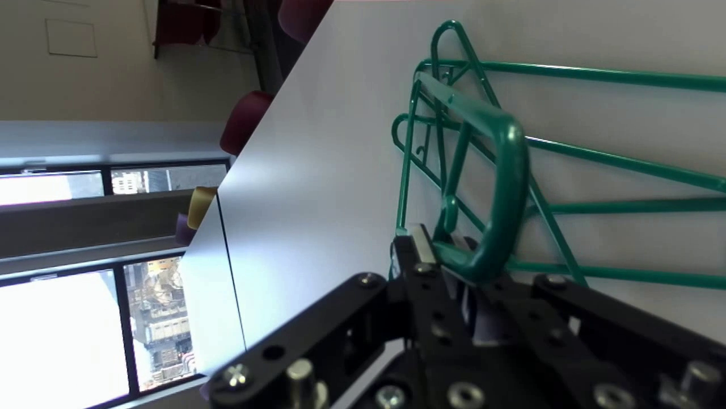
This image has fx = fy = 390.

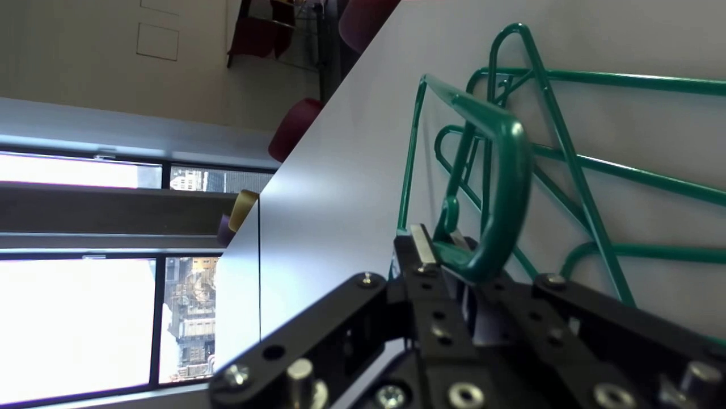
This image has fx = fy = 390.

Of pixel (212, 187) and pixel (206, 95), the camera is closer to pixel (206, 95).
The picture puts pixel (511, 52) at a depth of 37.7 centimetres.
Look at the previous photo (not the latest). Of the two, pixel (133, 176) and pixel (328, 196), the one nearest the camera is pixel (328, 196).
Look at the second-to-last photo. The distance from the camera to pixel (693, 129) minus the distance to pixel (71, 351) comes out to -242.6 centimetres.
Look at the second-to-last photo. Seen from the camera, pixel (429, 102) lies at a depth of 45.6 centimetres.
